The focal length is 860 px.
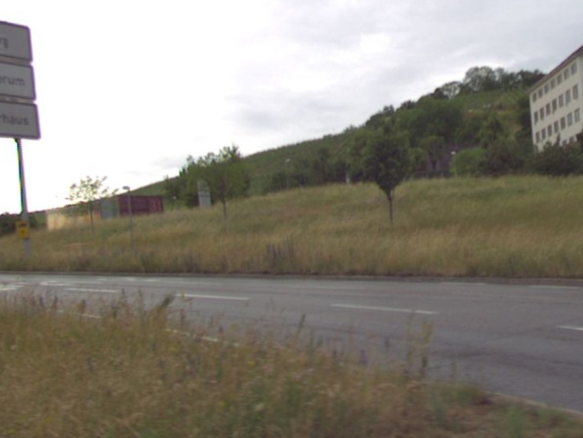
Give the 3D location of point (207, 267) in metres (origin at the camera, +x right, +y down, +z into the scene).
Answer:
(-3.16, 1.82, 33.16)

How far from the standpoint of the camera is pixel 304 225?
49.5m

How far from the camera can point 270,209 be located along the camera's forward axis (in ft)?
187

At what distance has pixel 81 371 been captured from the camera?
890cm

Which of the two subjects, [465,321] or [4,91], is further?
[465,321]

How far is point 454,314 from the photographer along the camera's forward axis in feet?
45.9

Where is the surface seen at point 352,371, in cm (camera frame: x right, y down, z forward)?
(55, 131, 755)

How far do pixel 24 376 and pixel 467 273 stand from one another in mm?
17159

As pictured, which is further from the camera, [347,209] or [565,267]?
[347,209]

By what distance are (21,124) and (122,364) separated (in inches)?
190

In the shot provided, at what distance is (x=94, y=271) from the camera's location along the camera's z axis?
38.8m

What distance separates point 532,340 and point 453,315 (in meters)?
3.24

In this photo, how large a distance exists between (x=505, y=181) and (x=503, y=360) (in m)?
46.3

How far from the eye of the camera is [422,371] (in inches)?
274

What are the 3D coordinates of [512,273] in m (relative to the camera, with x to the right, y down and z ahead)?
(6.11, 1.44, 23.19)

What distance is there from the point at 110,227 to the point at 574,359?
183 ft

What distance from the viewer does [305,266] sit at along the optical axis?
29.4m

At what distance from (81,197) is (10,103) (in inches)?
1902

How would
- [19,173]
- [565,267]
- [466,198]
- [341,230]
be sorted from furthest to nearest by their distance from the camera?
[466,198], [19,173], [341,230], [565,267]

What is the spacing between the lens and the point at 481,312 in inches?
557

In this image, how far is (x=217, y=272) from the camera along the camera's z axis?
32.6 m

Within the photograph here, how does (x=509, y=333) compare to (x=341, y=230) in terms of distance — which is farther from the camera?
(x=341, y=230)

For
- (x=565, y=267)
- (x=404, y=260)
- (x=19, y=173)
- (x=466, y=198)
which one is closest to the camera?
(x=565, y=267)
